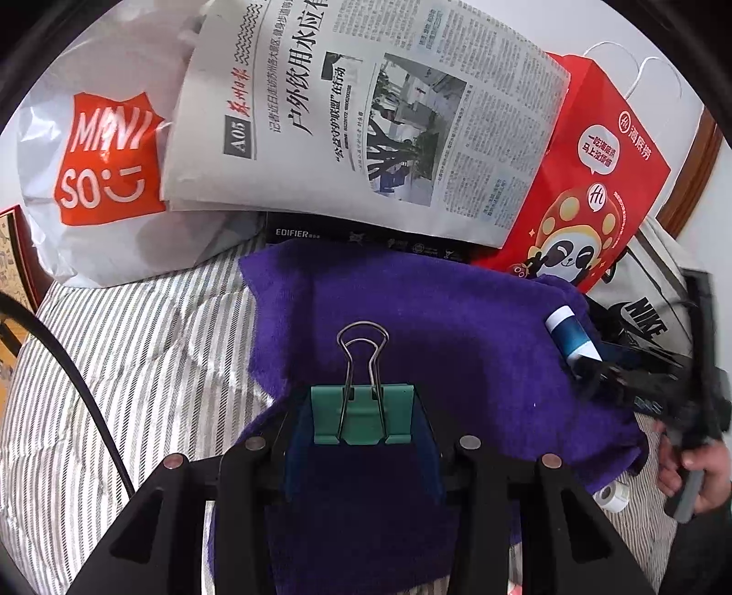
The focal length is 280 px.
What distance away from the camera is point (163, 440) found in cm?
12.0

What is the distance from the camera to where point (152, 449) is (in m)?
0.114

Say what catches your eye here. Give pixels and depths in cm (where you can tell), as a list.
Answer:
- red panda bag (594, 183)
- small white roll (612, 495)
- purple towel (434, 320): 22.2 cm
- newspaper (366, 115): 14.1 cm
- green binder clip (366, 423): 10.8 cm
- black box (366, 238)

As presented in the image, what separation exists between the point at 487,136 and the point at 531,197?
0.258ft

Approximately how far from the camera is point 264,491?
0.061 m

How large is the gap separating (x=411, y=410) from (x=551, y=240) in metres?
0.256

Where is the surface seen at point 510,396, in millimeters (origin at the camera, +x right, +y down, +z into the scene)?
(118, 62, 194)

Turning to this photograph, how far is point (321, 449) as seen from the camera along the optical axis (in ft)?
0.454

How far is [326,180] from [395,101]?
0.275 ft

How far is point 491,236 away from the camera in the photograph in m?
0.226

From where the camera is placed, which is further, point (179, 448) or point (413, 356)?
point (413, 356)

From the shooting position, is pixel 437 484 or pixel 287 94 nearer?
pixel 437 484

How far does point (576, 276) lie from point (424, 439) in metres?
0.350

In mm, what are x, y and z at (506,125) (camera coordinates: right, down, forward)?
(111, -147, 157)

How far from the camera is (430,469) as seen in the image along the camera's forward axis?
7.3 cm

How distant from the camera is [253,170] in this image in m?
0.092

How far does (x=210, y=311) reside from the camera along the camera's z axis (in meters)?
0.184

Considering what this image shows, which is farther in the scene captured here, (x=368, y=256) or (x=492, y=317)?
(x=492, y=317)
